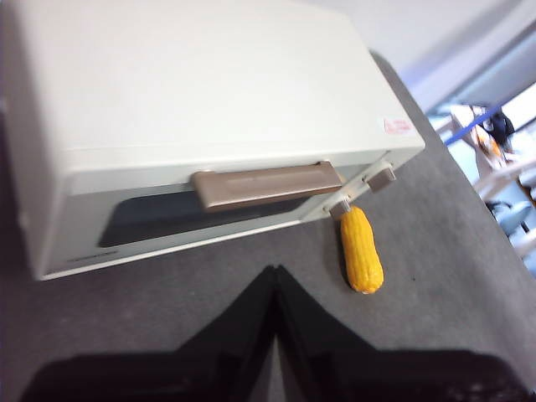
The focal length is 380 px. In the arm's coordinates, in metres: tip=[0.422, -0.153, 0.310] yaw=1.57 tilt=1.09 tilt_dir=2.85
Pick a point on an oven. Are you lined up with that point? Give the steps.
Oven: pixel (209, 100)
Going straight down, the gripper lands: below the image
Offset right in the image ≈ -0.012 m
Offset up in the image ≈ 0.179 m
Image right, in the arm's axes = (cos(yaw), sin(yaw)) = (cos(1.57), sin(1.57)) = (0.001, 1.000)
Image up, in the arm's axes = (-sin(yaw), cos(yaw)) = (-1.000, 0.001)
Move = offset right × image right + offset up × image up = -0.012 × (0.001, 1.000) + 0.179 × (-1.000, 0.001) = (-0.179, -0.012) m
New position = tip + move = (0.422, -0.153) + (-0.179, -0.012) = (0.243, -0.165) m
Distance to move = √((-0.179)² + (-0.012)²) = 0.179 m
Lined up (within 0.02 m)? 0.179 ≥ 0.02, so no
